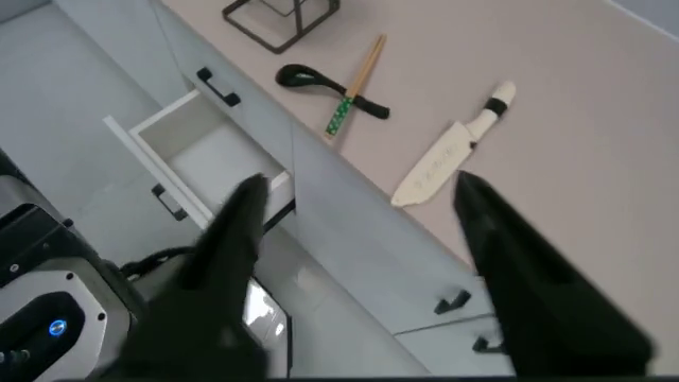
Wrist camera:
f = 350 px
sensor-to-spot at pixel 608,96 distance ... 497mm
sensor-to-spot at pixel 49,293 distance ... 362mm
sensor-to-spot at pixel 396,198 distance ... 412mm
sensor-to-spot at pixel 155,139 distance ... 798mm
sensor-to-spot at pixel 18,296 distance ... 356mm
